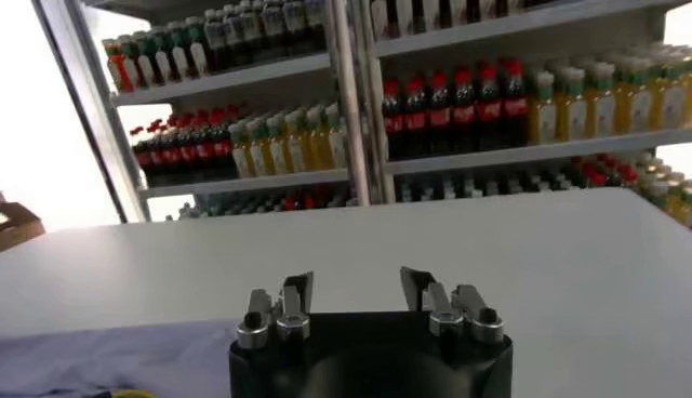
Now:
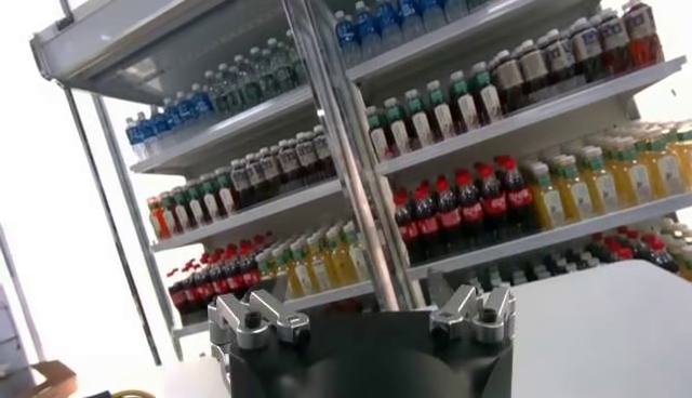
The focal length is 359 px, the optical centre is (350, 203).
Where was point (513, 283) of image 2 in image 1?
[485, 193]
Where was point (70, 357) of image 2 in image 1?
[31, 201]
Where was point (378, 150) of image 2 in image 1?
[377, 27]
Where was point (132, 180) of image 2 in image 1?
[85, 13]
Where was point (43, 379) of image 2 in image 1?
[5, 218]
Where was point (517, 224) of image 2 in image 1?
[504, 135]
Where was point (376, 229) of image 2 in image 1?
[360, 117]
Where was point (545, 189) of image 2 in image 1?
[543, 103]
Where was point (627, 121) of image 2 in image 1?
[649, 41]
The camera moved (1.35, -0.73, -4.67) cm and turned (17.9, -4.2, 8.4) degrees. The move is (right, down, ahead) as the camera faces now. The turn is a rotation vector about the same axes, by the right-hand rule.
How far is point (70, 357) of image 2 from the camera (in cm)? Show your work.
Same point in image 1: (31, 201)
Lens distortion: small
With the camera's turn undone = (31, 201) rotated by (-17.9, 4.2, -8.4) degrees = (67, 359)
Disparity in x = 67 − 70 = -3 px, too small to triangulate
Estimated depth ≈ 257.9 cm
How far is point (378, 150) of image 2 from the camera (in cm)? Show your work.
Same point in image 1: (377, 27)
Lens distortion: small
With the camera's turn undone = (377, 27) rotated by (-17.9, 4.2, -8.4) degrees = (384, 147)
Disparity in x = 384 − 378 = 6 px, too small to triangulate
Estimated depth ≈ 120.5 cm
